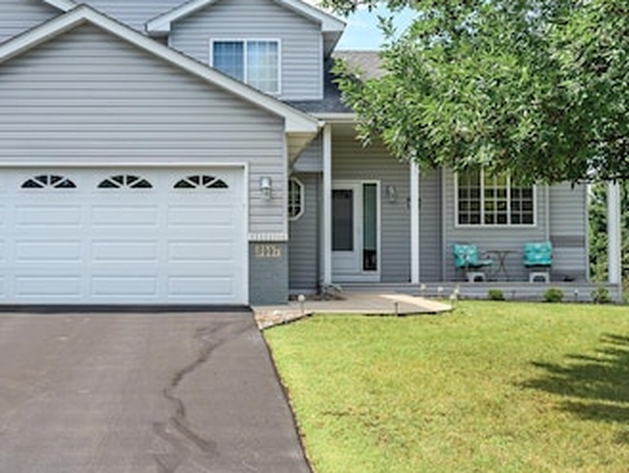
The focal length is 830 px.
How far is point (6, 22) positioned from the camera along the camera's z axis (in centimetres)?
1579

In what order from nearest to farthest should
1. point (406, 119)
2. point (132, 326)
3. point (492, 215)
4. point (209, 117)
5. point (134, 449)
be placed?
point (134, 449) < point (406, 119) < point (132, 326) < point (209, 117) < point (492, 215)

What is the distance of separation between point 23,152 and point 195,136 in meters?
2.98

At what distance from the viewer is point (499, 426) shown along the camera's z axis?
732 cm

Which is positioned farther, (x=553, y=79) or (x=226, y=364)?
(x=226, y=364)

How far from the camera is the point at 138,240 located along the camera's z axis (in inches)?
548

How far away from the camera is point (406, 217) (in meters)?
19.6

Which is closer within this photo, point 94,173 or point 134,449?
point 134,449

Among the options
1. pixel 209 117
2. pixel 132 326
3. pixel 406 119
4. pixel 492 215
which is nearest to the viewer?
pixel 406 119

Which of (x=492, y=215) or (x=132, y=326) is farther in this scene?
(x=492, y=215)

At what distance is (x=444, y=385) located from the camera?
344 inches

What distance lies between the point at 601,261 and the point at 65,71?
26368 millimetres

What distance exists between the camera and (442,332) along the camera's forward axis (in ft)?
40.2

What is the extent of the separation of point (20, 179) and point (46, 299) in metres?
2.13

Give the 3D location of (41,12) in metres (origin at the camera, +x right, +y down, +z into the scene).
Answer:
(-5.51, -4.53, 15.96)

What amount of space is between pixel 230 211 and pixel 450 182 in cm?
730

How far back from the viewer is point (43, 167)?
1367 cm

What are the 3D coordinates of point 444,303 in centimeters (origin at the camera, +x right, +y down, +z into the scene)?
(230, 119, 1543)

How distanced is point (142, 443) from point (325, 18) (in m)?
13.3

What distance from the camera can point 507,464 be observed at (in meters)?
6.22

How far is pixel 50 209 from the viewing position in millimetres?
13716

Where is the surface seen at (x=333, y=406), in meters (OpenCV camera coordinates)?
(0.16, 1.53, 7.64)

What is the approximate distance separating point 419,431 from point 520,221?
13.9m
